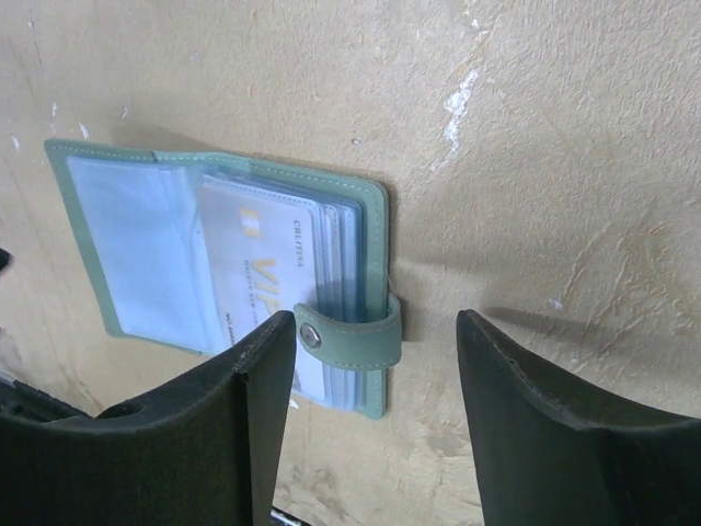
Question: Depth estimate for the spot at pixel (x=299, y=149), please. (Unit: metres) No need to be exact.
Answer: 0.17

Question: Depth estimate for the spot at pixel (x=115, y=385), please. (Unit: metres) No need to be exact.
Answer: 0.35

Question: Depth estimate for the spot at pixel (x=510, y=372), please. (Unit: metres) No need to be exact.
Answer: 0.09

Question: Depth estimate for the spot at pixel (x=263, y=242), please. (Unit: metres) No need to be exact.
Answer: 0.18

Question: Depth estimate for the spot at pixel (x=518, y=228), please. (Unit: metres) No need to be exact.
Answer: 0.14

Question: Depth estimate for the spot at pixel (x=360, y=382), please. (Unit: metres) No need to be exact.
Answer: 0.19

